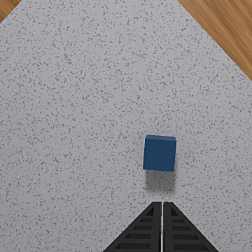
Prompt: Next, the distance between point (193, 71) and the block seen at (159, 152). Give it in m. Just the number.
Response: 0.086

Prompt: What's the z-distance of point (193, 71) from the camera in m? Just the number.
Response: 0.231

Prompt: How far are point (136, 75) and point (131, 192) from each other in m? Just the number.
Response: 0.117

Prompt: Relative to the camera, is the block seen at (159, 152) farther off than point (55, 55)? Answer yes or no.
Response: no

Prompt: So how far away from us is point (40, 216) in this picture in m? Just the number.
Response: 0.265

